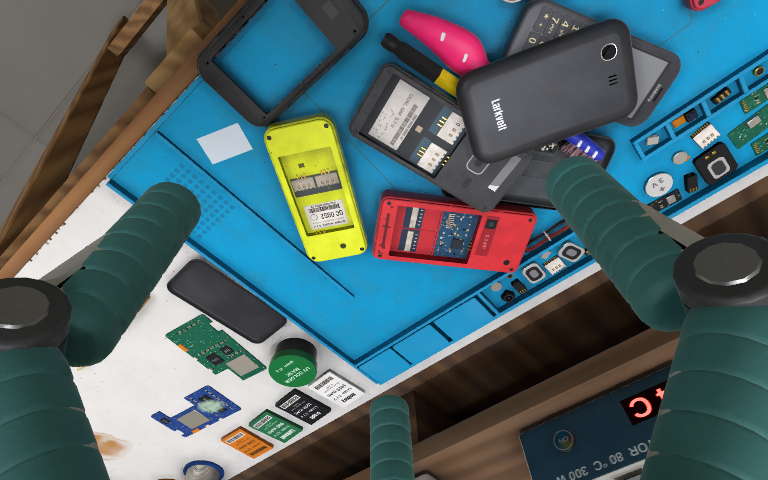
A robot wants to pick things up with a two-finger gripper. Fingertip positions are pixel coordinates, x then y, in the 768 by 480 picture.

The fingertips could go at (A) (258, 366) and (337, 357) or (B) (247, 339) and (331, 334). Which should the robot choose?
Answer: A

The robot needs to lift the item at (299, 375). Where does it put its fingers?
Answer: [[260, 351], [329, 361]]

